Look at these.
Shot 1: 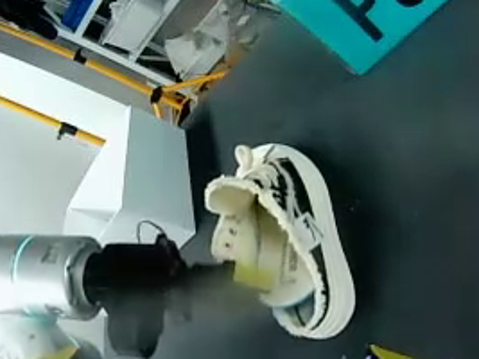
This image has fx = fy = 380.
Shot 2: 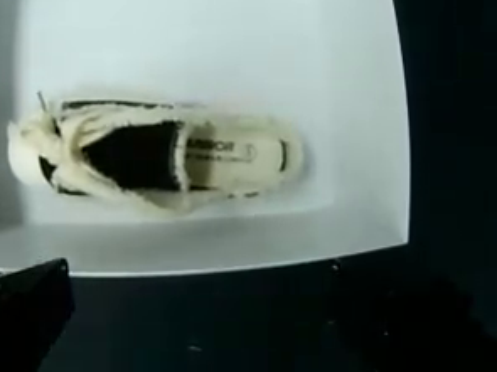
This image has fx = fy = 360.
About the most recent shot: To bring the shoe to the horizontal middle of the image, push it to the right.
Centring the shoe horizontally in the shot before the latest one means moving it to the left.
